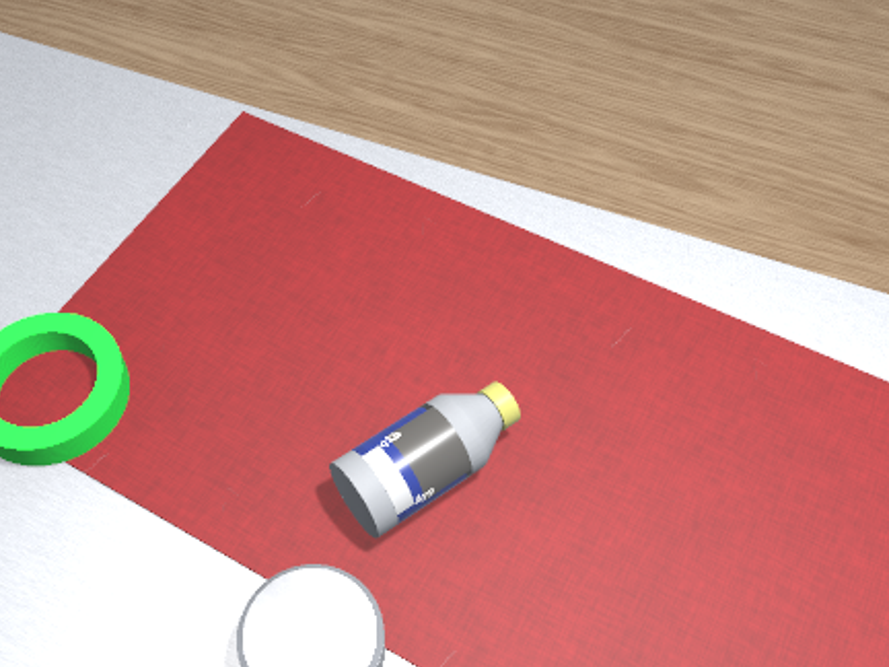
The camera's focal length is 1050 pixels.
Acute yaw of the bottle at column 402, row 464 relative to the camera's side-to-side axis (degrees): 37 degrees
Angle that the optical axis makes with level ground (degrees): 56 degrees
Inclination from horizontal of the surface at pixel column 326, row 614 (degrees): 0 degrees
